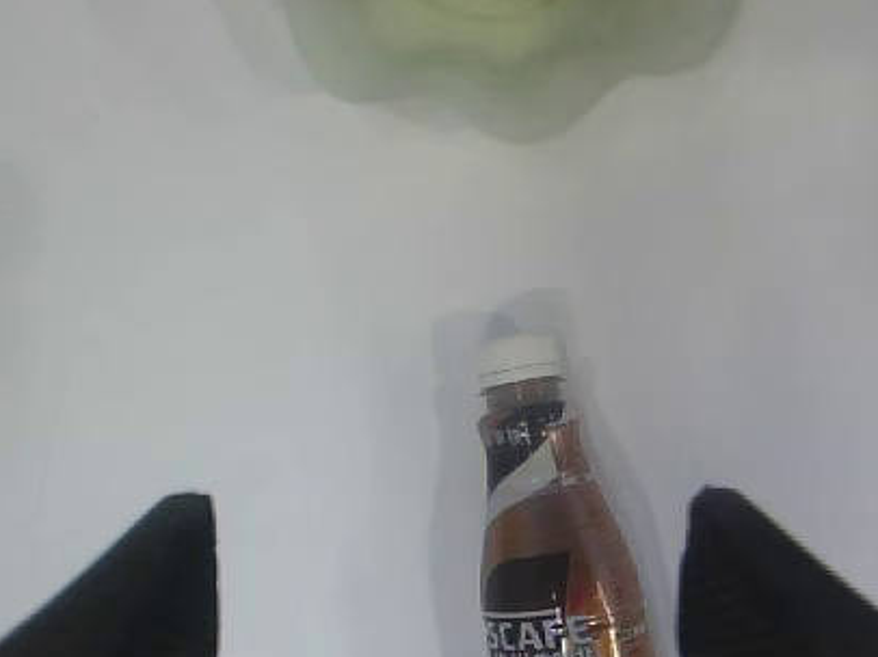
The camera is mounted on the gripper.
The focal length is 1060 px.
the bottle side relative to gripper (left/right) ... Right.
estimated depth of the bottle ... 357 mm.
